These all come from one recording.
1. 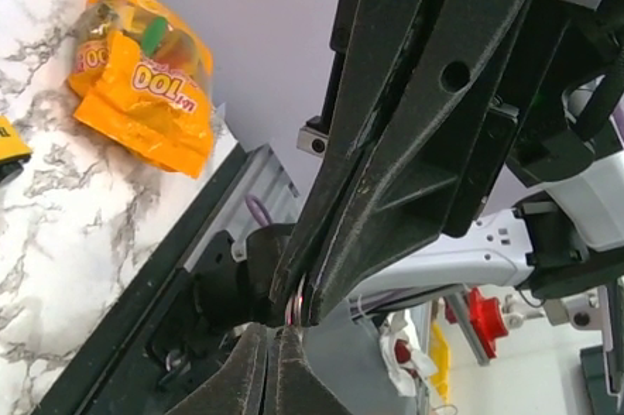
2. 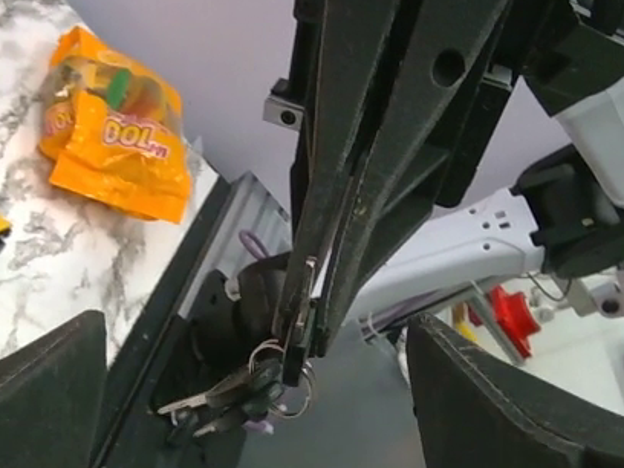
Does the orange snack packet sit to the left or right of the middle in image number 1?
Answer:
left
